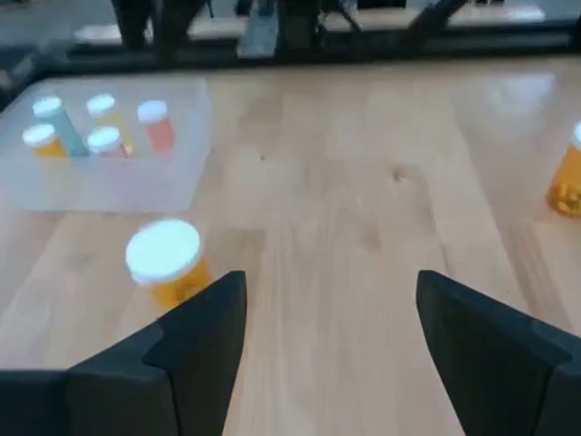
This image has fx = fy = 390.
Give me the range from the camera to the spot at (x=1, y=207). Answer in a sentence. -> The spot at (x=1, y=207) sits 0.376 meters from the camera.
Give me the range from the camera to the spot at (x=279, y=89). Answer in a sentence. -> The spot at (x=279, y=89) sits 0.481 meters from the camera.
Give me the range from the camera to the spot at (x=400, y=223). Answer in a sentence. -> The spot at (x=400, y=223) sits 0.319 meters from the camera.
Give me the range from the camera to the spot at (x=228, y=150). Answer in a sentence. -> The spot at (x=228, y=150) sits 0.405 meters from the camera.
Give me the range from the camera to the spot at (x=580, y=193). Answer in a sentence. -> The spot at (x=580, y=193) sits 0.293 meters from the camera.
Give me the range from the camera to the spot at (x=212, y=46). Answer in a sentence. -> The spot at (x=212, y=46) sits 0.548 meters from the camera.
